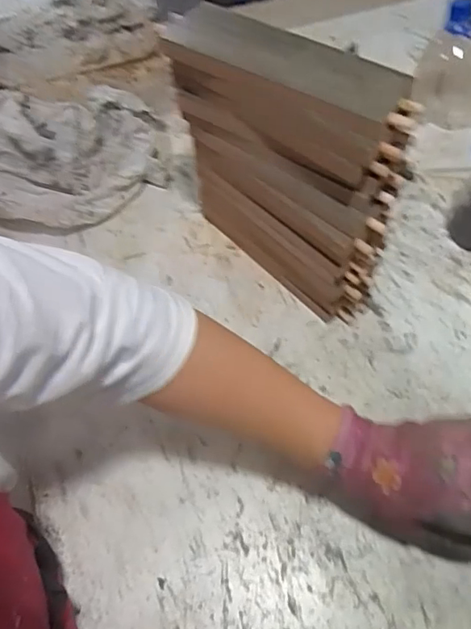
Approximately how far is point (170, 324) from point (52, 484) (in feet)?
0.748

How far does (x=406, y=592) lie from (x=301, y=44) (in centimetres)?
46.2

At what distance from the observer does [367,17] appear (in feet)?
2.952

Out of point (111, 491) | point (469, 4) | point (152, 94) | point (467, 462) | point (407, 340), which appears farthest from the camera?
point (152, 94)

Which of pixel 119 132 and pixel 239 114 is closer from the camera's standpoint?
pixel 239 114

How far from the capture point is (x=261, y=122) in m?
0.460

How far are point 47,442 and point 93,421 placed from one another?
0.045 metres

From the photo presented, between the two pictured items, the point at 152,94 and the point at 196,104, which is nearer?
the point at 196,104

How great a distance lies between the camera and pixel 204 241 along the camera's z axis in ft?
2.055

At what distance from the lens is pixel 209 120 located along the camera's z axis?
498mm

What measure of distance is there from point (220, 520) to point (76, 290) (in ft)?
0.807

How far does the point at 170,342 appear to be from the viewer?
0.338m

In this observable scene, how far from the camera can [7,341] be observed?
0.884 feet

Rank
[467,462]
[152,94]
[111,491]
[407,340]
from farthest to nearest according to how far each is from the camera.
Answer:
[152,94] > [407,340] > [111,491] > [467,462]

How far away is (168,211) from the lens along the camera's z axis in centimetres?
65.6

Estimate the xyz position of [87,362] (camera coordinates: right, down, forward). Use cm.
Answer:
(-8.6, 2.9, 30.8)

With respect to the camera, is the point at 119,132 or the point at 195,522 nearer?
the point at 195,522

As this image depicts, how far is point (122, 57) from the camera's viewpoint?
845 millimetres

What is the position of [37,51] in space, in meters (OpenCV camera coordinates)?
(-0.276, -0.367, 0.786)

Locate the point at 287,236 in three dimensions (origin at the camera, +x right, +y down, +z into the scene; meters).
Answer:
(0.051, -0.075, 0.510)

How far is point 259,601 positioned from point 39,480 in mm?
220

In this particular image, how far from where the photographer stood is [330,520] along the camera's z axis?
17.04 inches

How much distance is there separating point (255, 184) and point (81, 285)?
9.72 inches
